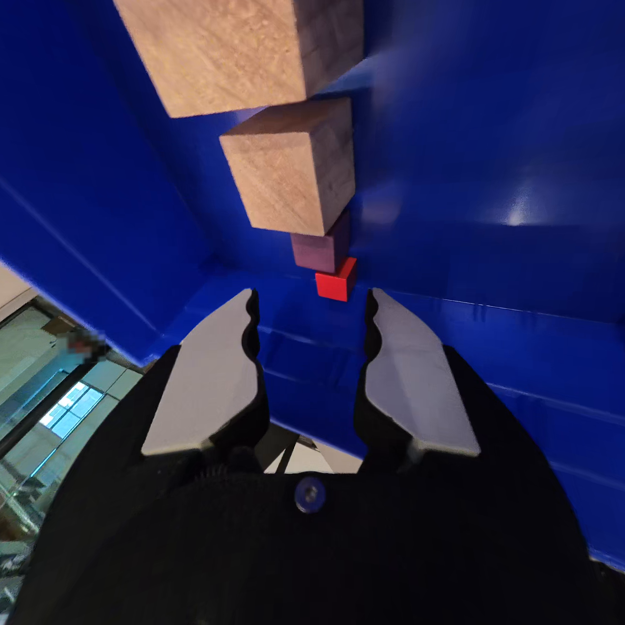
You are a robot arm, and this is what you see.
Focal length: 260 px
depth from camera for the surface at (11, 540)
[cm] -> 359.9 cm
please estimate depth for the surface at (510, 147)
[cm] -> 9.7 cm
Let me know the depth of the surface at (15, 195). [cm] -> 12.0 cm
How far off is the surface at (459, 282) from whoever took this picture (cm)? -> 15.0 cm
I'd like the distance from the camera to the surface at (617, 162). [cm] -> 8.9 cm
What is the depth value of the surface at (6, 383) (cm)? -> 373.6 cm
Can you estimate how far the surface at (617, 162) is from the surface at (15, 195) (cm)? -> 24.2 cm
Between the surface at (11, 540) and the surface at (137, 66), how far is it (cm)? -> 624.4 cm
